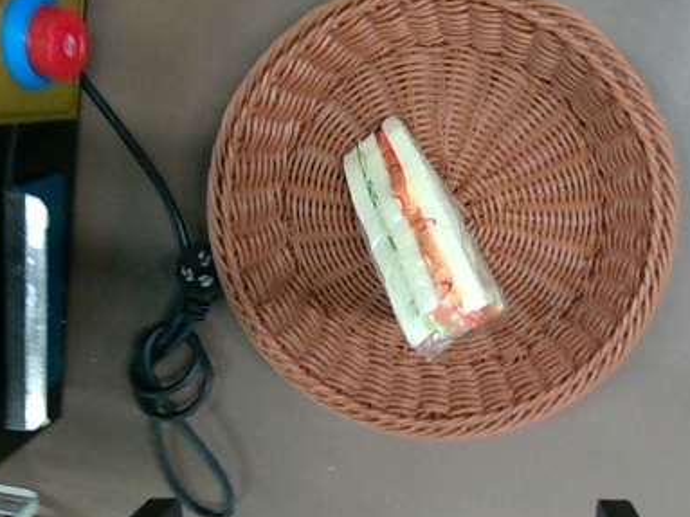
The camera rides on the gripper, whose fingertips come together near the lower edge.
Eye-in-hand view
1. vertical distance from gripper axis to the basket at pixel (588, 116) (end-effector frame)? I need it in millimeters. Roughly is fine.
112 mm up
2. To grab the basket at pixel (588, 116), do I steer left or right?
right
3. In the approach direction, what's the distance between the fingertips and the basket at pixel (588, 116)? I need it in millimeters. Roughly is fine.
304 mm
